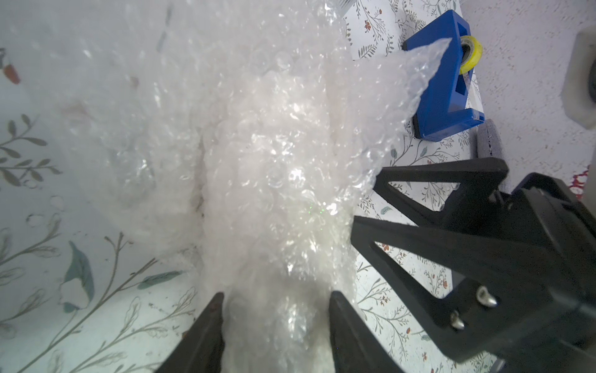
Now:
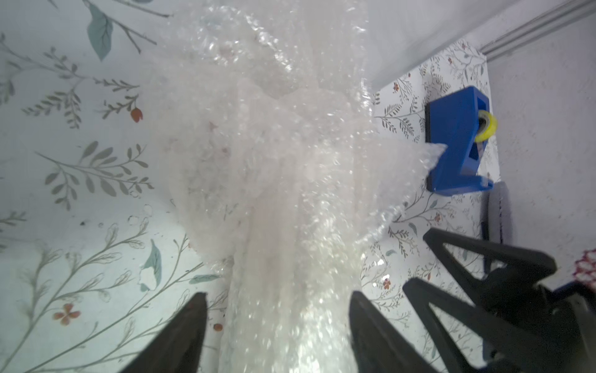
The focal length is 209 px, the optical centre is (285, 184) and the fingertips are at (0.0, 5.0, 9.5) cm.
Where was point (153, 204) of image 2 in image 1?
[64, 193]
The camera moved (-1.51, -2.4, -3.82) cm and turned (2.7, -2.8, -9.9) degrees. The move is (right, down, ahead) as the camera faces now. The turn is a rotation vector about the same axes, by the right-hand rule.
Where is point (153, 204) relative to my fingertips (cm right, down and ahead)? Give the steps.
Match in image 1: (64, 193)
Lens distortion: small
Without the rotation = (64, 193) rotated by (-2.7, 2.8, 9.9) degrees = (86, 167)
Disparity in x = 86 - 153 = -67 px
Pixels from centre = 86 - 285 = -199 px
Depth = (focal length × move right - pixels from centre × move ahead) / disparity = (209 × (-1.51) - (-199) × (-3.82)) / (-67) = (-315.59 - 760.18) / (-67) = -1075.77 / (-67) = 16.1 cm
Right of the camera = (x - centre x) × depth / focal length = (153 - 285) × 16.1 / 209 = -10.2 cm
Down from the camera = (y - centre y) × depth / focal length = (204 - 184) × 16.1 / 209 = 1.5 cm
From the fingertips = (right, down, depth) - fingertips = (-10.2, 1.5, 16.1) - (0.0, 5.0, 9.5) = (-10.2, -3.5, 6.6) cm
Between the fingers? no
